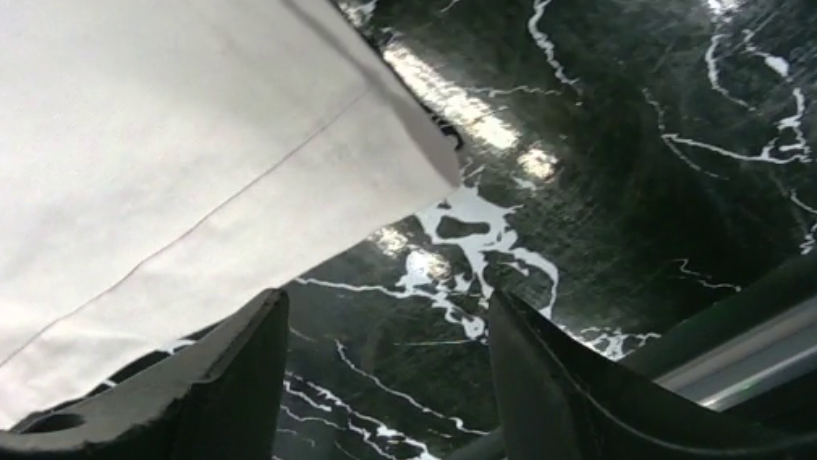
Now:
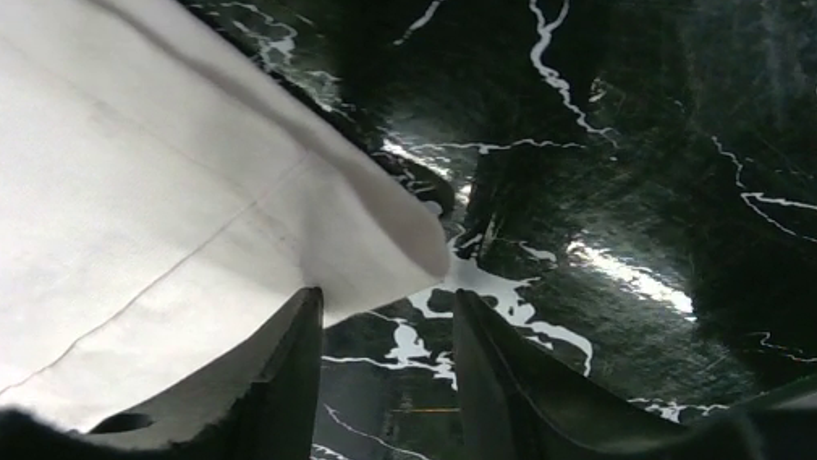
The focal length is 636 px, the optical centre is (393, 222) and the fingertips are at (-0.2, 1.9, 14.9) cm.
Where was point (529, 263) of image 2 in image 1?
[516, 191]
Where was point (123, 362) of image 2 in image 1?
[177, 285]
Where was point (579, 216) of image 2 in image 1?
[553, 150]
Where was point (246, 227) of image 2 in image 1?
[313, 149]
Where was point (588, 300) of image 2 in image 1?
[556, 227]
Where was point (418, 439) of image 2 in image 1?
[409, 378]
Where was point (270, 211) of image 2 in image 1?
[335, 135]
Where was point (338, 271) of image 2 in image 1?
[378, 187]
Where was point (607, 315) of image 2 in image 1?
[569, 241]
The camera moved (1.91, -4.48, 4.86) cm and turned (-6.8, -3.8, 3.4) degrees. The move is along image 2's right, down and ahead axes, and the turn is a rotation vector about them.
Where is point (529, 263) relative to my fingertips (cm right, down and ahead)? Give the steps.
Match in image 1: (516, 191)
Lens distortion: small
Corrected for the turn = (516, 191) rotated by (6.8, 3.8, -3.4) degrees = (558, 105)
Parallax in y = 105 − 263 = -158 px
Pixels from centre = 105 − 222 = -117 px
Depth = (focal length × move down − pixels from centre × move ahead) ÷ parallax = (636 × (-4.48) − (-117) × 4.86) ÷ (-158) = (-2849.28 − (-568.62)) ÷ (-158) = -2280.66 ÷ (-158) = 14.4 cm
Right of the camera = (x − centre x) × depth ÷ focal length = (529 − 393) × 14.4 ÷ 636 = 3.1 cm
Down from the camera = (y − centre y) × depth ÷ focal length = (263 − 222) × 14.4 ÷ 636 = 0.9 cm
From the fingertips = (right, down, depth) − fingertips = (3.1, 0.9, 14.4) − (-0.2, 1.9, 14.9) = (3.3, -1.0, -0.5) cm
Between the fingers? maybe
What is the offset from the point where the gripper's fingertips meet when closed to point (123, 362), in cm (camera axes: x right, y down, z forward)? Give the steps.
Match in image 1: (177, 285)
Lens distortion: small
Corrected for the turn = (177, 285) rotated by (6.8, 3.8, -3.4) degrees = (226, 220)
Parallax in y = 220 − 362 = -142 px
Pixels from centre = 220 − 222 = -2 px
Depth = (focal length × move down − pixels from centre × move ahead) ÷ parallax = (636 × (-4.48) − (-2) × 4.86) ÷ (-142) = (-2849.28 − (-9.72)) ÷ (-142) = -2839.56 ÷ (-142) = 20.0 cm
Right of the camera = (x − centre x) × depth ÷ focal length = (123 − 393) × 20.0 ÷ 636 = -8.5 cm
Down from the camera = (y − centre y) × depth ÷ focal length = (362 − 222) × 20.0 ÷ 636 = 4.4 cm
From the fingertips = (right, down, depth) − fingertips = (-8.5, 4.4, 20.0) − (-0.2, 1.9, 14.9) = (-8.3, 2.5, 5.1) cm
Between the fingers? no
